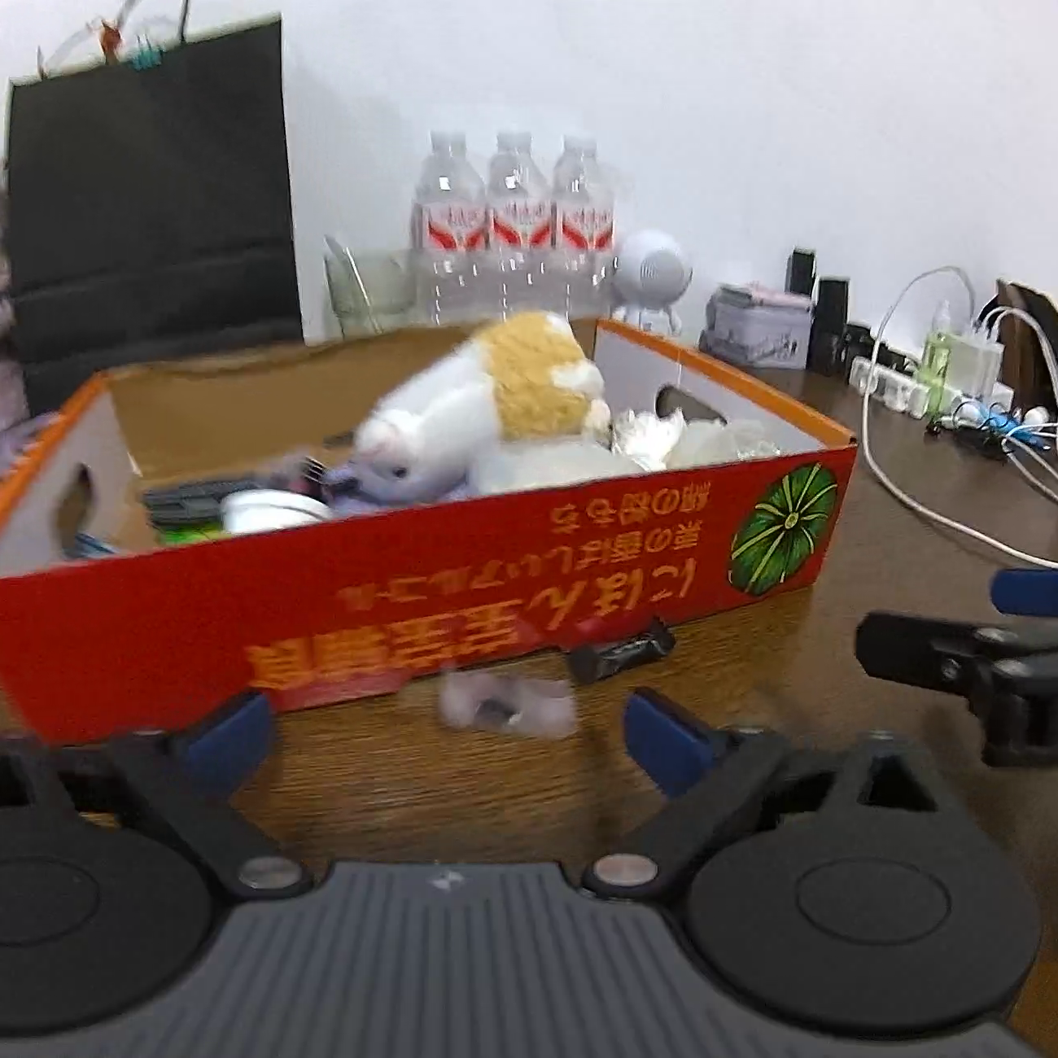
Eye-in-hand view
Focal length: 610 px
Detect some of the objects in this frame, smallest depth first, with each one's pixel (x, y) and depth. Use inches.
clear plastic packet: [489, 700]; 7.1 in
small black packet: [588, 665]; 8.0 in
plush toy: [525, 376]; 9.9 in
clear plastic packet: [649, 439]; 11.6 in
black paper bag: [150, 216]; 15.4 in
clear plastic bottle: [932, 369]; 18.5 in
white power strip: [899, 391]; 18.7 in
clear plastic bottle: [450, 219]; 19.3 in
clear plastic bottle: [521, 205]; 19.4 in
clear plastic bottle: [583, 196]; 19.8 in

